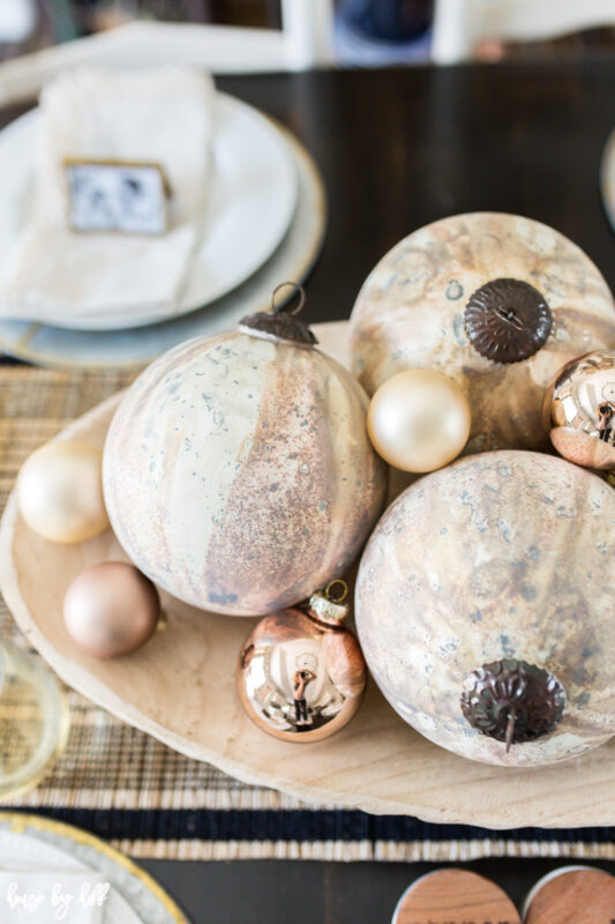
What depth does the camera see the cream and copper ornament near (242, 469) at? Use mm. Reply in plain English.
The estimated depth of the cream and copper ornament near (242, 469) from the camera is 594 millimeters.
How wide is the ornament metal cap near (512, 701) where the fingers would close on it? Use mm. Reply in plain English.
The ornament metal cap near (512, 701) is approximately 48 millimeters in width.
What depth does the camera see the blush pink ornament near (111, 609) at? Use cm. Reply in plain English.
From the viewpoint of this photo, the blush pink ornament near (111, 609) is 64.1 centimeters away.
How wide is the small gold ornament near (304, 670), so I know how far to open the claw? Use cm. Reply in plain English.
Side to side, the width of the small gold ornament near (304, 670) is about 6.7 centimeters.
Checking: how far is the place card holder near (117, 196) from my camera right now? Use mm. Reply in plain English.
From the viewpoint of this photo, the place card holder near (117, 196) is 874 millimeters away.
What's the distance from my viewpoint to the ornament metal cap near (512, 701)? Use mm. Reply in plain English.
The range from the camera to the ornament metal cap near (512, 701) is 553 millimeters.
